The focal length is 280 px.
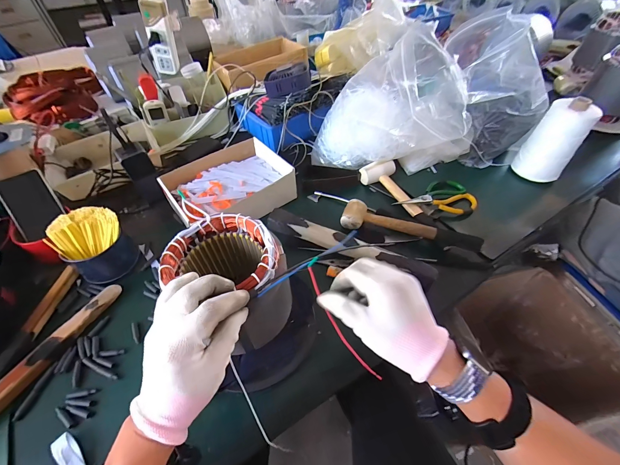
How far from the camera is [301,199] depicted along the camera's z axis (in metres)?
0.67

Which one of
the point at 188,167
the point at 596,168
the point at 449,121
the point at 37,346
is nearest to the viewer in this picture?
the point at 37,346

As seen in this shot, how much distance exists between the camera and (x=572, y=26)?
1.29 metres

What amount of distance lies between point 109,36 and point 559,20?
1.98 metres

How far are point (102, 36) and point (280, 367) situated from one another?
1293mm

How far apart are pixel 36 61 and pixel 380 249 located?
167.4 centimetres

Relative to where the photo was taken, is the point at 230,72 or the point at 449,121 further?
the point at 230,72

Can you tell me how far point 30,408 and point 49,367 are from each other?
0.169 feet

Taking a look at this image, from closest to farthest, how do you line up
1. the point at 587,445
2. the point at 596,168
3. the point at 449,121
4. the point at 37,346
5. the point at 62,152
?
the point at 587,445 < the point at 37,346 < the point at 449,121 < the point at 62,152 < the point at 596,168

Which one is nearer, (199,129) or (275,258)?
(275,258)

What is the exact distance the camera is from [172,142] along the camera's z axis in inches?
31.17

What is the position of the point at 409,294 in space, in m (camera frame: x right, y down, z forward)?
(0.099, 0.062, 0.282)

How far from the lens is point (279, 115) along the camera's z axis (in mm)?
708

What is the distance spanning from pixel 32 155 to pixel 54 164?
0.140ft

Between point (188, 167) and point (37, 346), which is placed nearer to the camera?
point (37, 346)

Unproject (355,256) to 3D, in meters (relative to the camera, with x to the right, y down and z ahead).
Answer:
(0.085, 0.045, 0.528)

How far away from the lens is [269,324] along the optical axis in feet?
1.35

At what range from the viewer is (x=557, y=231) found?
3.310 feet

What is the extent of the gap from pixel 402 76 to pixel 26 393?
76.1 centimetres

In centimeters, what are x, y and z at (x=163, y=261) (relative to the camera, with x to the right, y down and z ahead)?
(-17.3, 3.5, 33.3)

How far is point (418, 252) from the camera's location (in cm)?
56.1

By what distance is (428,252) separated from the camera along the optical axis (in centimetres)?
54.9

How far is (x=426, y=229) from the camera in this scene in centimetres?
53.5
